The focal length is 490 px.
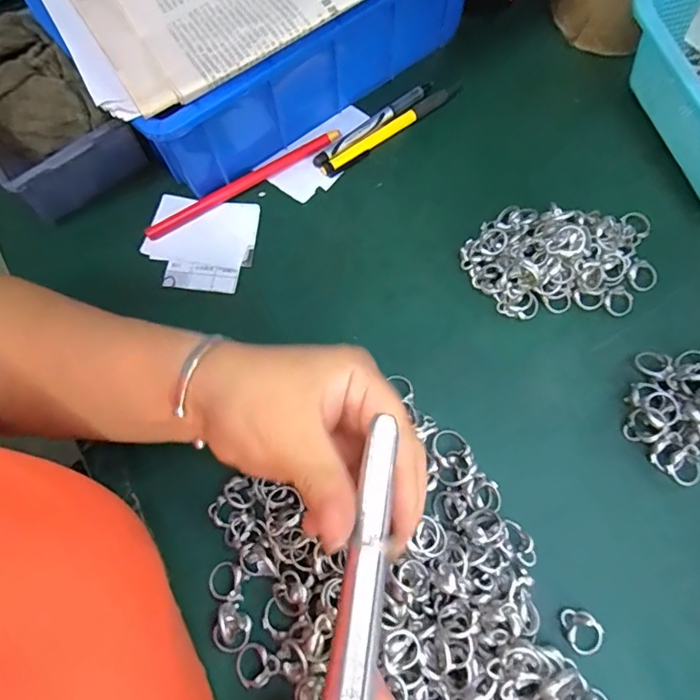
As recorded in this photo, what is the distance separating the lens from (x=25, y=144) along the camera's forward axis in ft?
1.264

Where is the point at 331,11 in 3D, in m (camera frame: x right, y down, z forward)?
(-0.011, -0.207, 0.301)

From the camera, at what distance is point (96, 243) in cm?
37.3

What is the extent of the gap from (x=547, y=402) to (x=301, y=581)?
19.2 centimetres

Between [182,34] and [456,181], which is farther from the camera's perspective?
[456,181]

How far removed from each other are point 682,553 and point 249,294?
0.322 metres

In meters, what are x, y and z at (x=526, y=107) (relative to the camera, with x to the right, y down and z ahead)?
(0.144, -0.198, 0.401)

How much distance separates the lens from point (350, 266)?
357 mm

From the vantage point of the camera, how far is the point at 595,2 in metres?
0.386

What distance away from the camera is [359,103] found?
413 mm

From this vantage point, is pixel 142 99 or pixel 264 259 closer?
pixel 142 99

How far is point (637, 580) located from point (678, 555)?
0.030 metres

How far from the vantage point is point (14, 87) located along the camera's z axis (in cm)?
35.4

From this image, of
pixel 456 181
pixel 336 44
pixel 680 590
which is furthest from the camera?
pixel 456 181

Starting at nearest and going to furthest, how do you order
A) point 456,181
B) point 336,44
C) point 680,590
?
point 680,590, point 336,44, point 456,181

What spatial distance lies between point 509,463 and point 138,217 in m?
0.325

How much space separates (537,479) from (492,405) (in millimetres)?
54

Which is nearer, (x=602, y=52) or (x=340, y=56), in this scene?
(x=340, y=56)

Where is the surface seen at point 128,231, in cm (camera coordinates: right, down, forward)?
(-16.9, -9.0, 37.5)

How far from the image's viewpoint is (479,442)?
32.2cm

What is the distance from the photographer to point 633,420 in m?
0.313

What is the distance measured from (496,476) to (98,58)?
1.200 ft

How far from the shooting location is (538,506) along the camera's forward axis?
0.309m
